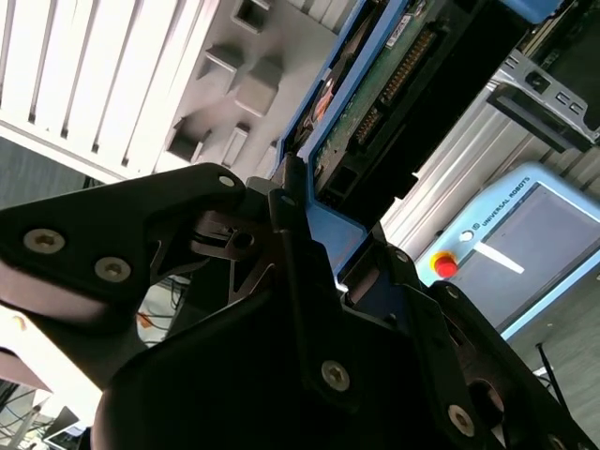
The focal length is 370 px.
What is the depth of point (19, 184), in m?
1.414
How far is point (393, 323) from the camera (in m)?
0.103
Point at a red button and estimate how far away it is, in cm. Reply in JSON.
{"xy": [444, 266], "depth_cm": 49.8}
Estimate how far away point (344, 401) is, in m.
0.064
